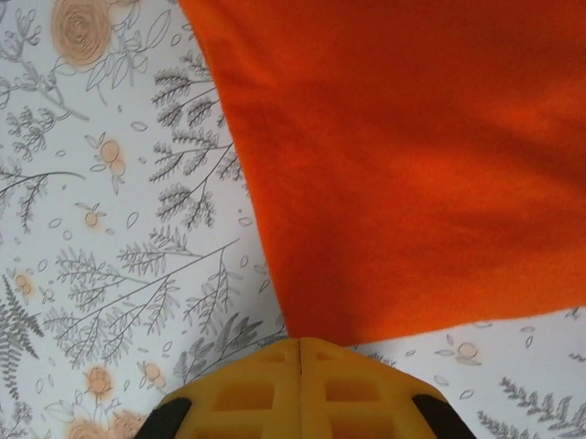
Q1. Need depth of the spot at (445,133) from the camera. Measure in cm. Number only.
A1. 12.7

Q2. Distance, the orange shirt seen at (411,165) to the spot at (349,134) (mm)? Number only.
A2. 27

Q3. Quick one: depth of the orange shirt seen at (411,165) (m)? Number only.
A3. 0.133

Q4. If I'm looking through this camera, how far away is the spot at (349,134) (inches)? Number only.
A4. 5.5

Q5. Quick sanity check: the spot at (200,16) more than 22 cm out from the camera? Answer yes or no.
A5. no

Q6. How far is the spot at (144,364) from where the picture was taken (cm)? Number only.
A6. 21.4

